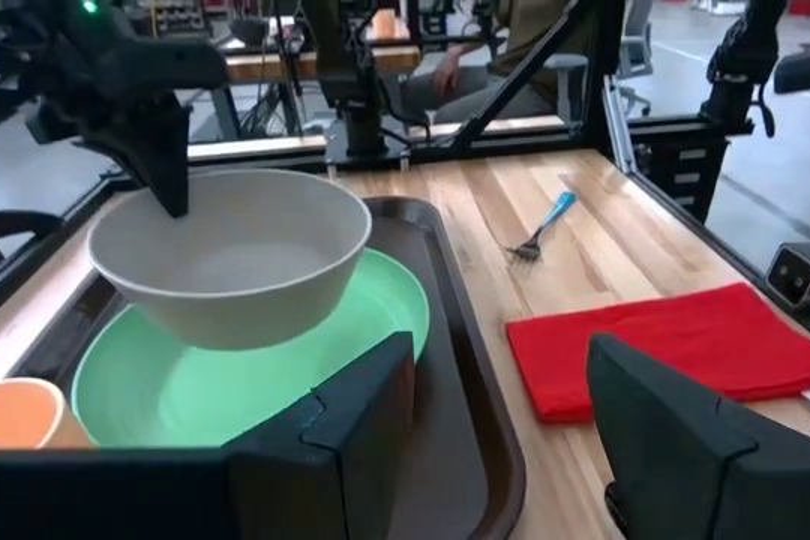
Which way, right or left, should the white bowl seen at (228, 255) be shifted to be centred horizontally in the image? Answer: right
What 3D move in camera directions (left/right, up/down, forward/back) takes the green plate seen at (207, 393) to the position of the white bowl seen at (228, 255)? Round it. Answer: 0.02 meters right, then 0.11 meters up, then 0.00 meters forward
Is the measured width of the white bowl seen at (228, 255) below 0.08 meters? Answer: no
